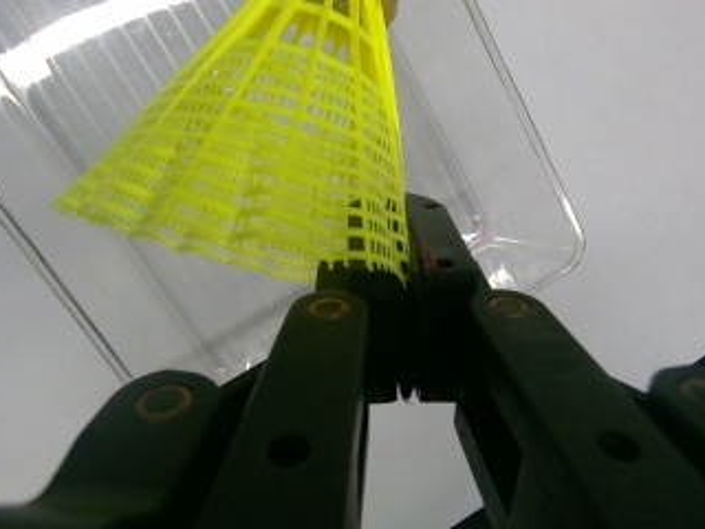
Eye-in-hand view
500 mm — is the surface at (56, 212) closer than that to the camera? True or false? true
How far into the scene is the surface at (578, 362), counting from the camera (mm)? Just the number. 66
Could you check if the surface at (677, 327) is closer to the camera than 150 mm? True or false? false
